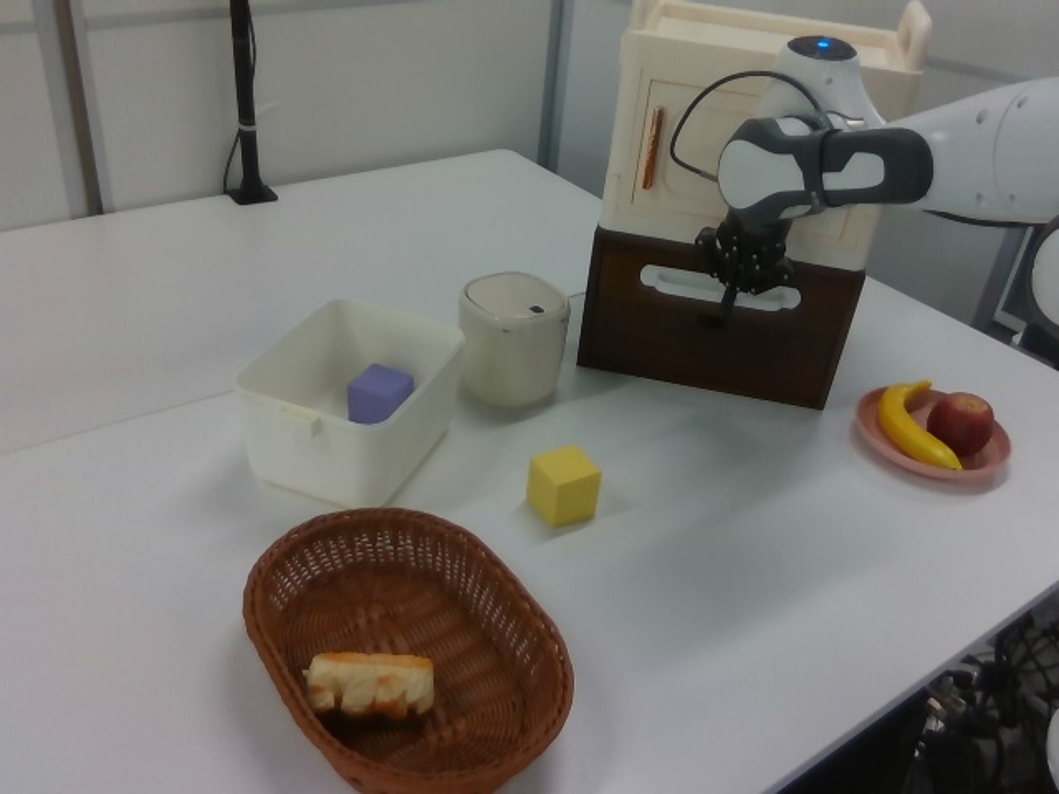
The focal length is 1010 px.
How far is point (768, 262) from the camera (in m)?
1.20
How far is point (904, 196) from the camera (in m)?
0.82
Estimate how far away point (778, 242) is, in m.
1.16
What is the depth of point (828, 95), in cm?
99.5
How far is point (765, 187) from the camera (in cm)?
94.6
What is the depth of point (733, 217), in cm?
116.0
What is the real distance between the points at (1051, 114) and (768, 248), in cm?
47.5
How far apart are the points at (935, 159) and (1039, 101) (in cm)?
8.6
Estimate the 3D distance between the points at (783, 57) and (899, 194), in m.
0.26
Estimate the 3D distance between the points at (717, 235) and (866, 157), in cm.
38.0
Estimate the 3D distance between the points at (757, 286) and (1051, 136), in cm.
52.2
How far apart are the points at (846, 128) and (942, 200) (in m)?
0.19
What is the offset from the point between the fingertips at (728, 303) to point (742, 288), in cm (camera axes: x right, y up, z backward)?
0.8, 1.4, 4.2
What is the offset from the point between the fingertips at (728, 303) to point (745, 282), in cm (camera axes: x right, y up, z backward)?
1.0, 2.2, 5.0
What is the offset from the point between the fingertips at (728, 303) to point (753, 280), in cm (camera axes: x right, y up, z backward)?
2.1, 2.4, 4.6
